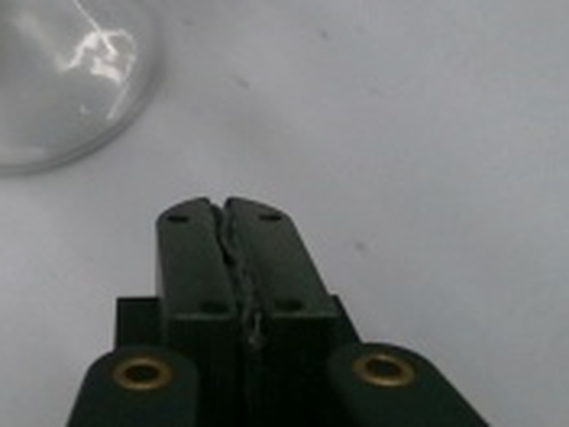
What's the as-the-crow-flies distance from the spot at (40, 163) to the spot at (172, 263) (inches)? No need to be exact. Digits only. 4
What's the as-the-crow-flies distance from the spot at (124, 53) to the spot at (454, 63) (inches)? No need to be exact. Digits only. 3
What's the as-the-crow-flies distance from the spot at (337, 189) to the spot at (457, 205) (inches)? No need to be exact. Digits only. 1
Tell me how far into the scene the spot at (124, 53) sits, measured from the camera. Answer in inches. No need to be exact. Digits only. 7
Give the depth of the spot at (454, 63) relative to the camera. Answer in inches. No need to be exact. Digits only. 8
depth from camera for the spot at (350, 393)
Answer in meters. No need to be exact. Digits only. 0.07
